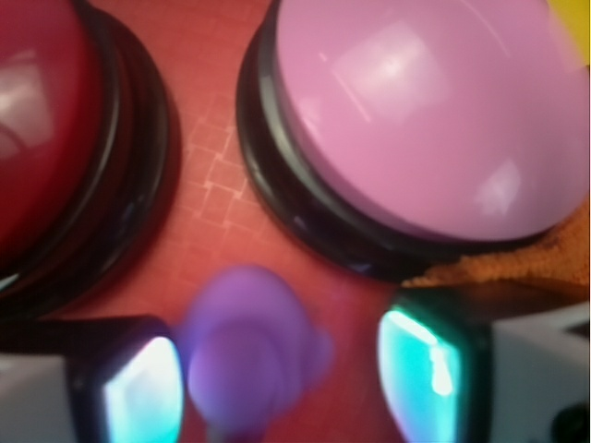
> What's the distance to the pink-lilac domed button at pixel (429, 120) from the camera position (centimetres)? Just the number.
4.7
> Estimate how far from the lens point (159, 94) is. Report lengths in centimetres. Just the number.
7.0
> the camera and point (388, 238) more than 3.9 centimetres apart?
Yes.
